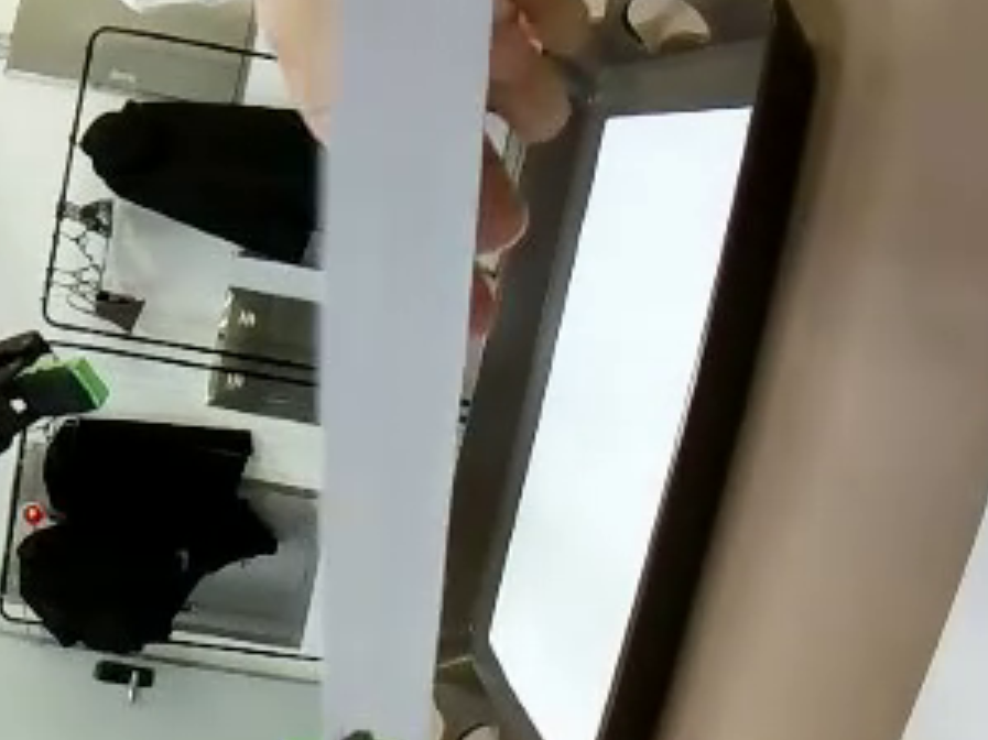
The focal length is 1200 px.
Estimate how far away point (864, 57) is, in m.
0.371
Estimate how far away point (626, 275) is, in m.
0.558
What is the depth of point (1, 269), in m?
4.155
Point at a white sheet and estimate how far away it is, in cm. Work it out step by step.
Position in the image: (619, 384)
Edges: (539, 735), (681, 113)
Size in pixels = √((681 - 539)² + (735 - 113)²) = 638 px
Physical size ≈ 30.3 cm
Depth = focal length × physical size / size in pixels = 1200 × 30.3 / 638 = 57.0 cm
